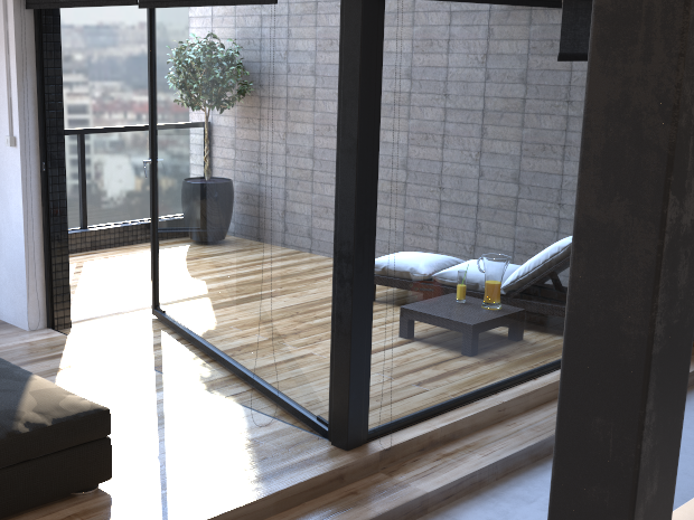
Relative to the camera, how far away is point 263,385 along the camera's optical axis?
5109 mm

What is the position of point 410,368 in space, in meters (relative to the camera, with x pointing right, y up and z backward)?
(0.29, -0.51, -4.69)

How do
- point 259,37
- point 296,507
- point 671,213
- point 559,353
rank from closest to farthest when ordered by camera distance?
point 671,213
point 296,507
point 259,37
point 559,353

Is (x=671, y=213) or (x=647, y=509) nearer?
(x=671, y=213)

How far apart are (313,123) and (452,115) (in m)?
0.65

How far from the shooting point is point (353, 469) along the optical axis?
4284 mm

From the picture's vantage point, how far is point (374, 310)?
4.42m

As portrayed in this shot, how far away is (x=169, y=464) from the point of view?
4.16 metres

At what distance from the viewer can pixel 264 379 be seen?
5.13 metres

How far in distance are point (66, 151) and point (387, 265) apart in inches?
189

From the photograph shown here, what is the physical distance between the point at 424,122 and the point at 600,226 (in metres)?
3.46

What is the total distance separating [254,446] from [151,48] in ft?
9.55

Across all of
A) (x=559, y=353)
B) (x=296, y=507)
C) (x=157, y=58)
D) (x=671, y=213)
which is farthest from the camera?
(x=157, y=58)

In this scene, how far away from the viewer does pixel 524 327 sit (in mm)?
5372

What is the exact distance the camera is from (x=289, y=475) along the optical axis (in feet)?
13.5

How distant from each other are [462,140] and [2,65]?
2857 mm

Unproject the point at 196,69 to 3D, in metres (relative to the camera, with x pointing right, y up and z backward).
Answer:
(-0.85, 1.07, -5.58)

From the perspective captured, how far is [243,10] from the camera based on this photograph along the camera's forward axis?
16.4 feet

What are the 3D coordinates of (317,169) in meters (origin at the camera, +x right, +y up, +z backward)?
(-0.13, 0.40, -4.46)

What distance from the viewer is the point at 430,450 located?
469cm

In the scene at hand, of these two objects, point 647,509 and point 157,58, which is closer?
point 647,509

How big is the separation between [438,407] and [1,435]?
2.19 m

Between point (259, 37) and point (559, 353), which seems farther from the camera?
point (559, 353)
